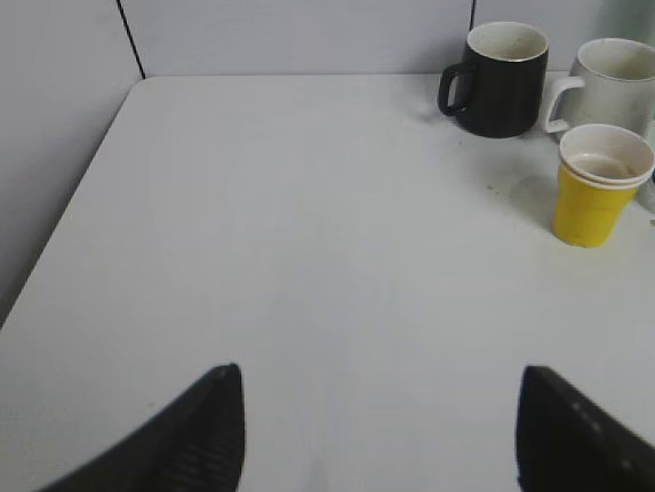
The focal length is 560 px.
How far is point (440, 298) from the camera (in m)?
0.439
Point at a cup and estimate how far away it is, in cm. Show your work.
Position in the image: (501, 71)
Edges: (445, 71), (542, 85)
Apparent span = √((542 − 445)² + (85 − 71)²) = 98 px
Actual span ≈ 10.0 cm
Distance = focal length × actual span / apparent span = 560 × 10.0 / 98 = 57.1 cm
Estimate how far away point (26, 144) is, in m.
0.545
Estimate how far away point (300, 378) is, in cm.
39.1
